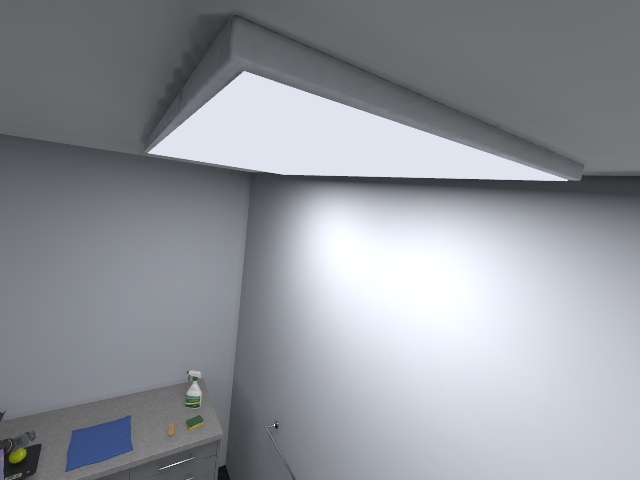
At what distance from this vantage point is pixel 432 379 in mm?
950

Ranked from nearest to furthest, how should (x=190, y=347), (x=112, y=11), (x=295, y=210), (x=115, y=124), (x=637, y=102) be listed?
(x=112, y=11) → (x=637, y=102) → (x=115, y=124) → (x=295, y=210) → (x=190, y=347)

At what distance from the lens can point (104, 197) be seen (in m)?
1.904

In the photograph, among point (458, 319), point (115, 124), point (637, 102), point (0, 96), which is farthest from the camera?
point (458, 319)

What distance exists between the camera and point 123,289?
2054mm

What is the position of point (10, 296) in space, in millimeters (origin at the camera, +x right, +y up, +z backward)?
(-1789, -327, -1757)

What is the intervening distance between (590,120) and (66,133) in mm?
1523

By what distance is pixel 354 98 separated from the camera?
26.2 centimetres

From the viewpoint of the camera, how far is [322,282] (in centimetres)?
148.7

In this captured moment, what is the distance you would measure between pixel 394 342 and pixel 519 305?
0.455 m

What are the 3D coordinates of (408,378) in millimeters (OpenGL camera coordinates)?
(299, -469, -1029)

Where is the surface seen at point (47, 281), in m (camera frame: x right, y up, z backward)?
(-1.643, -0.250, -1.833)

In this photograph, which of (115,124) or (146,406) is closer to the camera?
(115,124)

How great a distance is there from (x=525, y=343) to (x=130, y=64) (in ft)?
3.018

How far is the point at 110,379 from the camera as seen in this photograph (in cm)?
211.5

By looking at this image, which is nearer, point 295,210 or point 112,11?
point 112,11

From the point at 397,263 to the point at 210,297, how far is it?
5.775 feet

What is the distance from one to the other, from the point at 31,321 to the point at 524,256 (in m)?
2.525

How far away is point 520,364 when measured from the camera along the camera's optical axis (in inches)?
29.22

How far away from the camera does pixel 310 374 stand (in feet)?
5.110

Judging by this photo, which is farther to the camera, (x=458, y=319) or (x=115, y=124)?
(x=458, y=319)

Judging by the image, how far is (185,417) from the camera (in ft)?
6.710

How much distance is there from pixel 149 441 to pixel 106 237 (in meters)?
1.280
